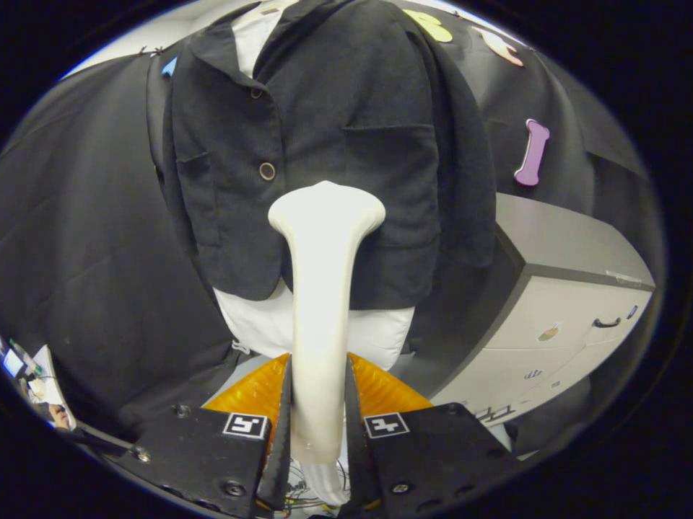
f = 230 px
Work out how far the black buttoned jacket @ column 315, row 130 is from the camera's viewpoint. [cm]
The black buttoned jacket @ column 315, row 130 sits 20.6 cm from the camera.
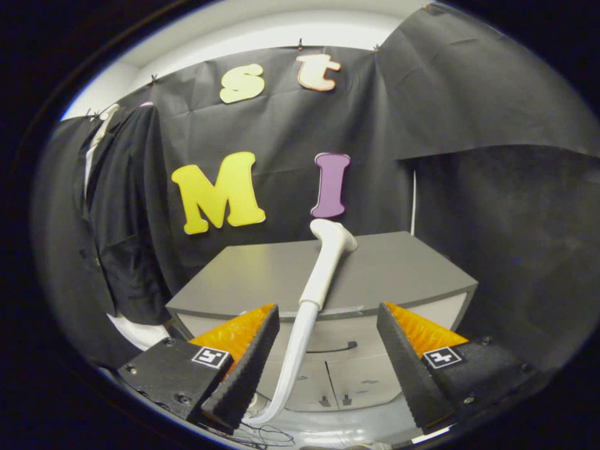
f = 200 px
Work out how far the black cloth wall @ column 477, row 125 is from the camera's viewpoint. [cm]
The black cloth wall @ column 477, row 125 sits 26.7 cm from the camera.
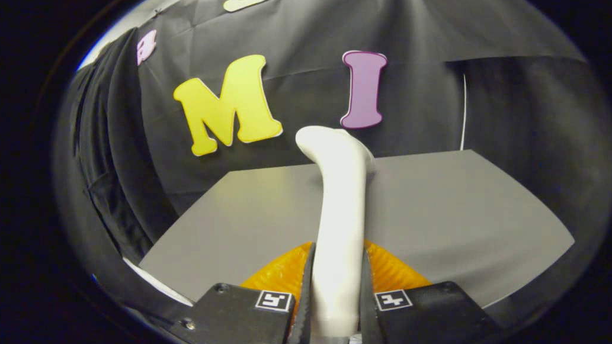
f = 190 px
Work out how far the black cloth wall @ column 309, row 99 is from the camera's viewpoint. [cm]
The black cloth wall @ column 309, row 99 sits 53.5 cm from the camera.
